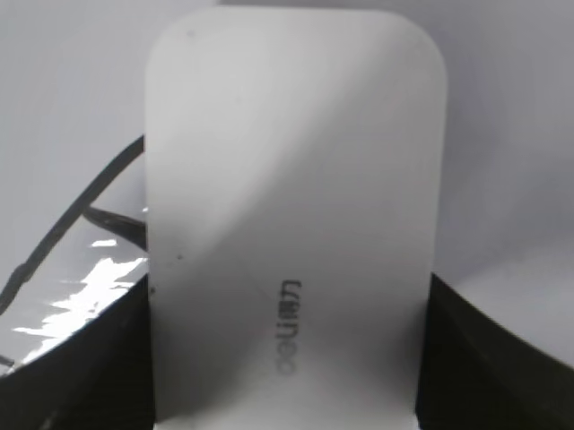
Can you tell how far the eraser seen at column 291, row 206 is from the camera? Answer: 0.088 m
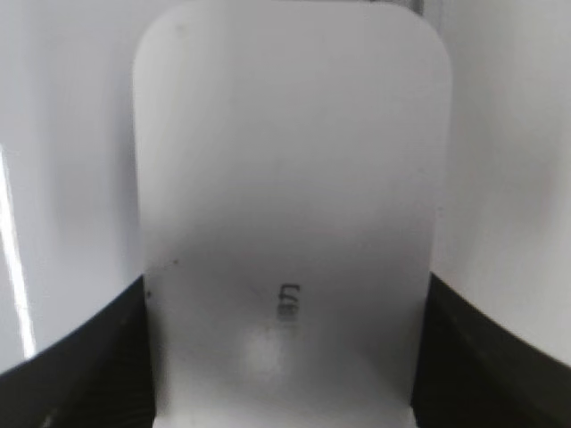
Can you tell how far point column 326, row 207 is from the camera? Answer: 0.088 m
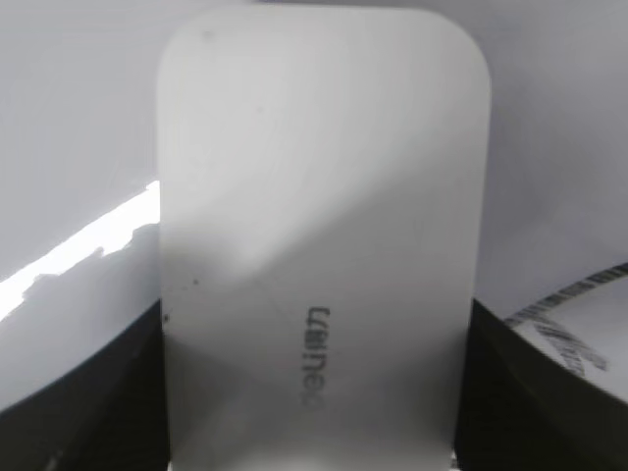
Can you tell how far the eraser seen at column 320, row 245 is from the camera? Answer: 0.087 m
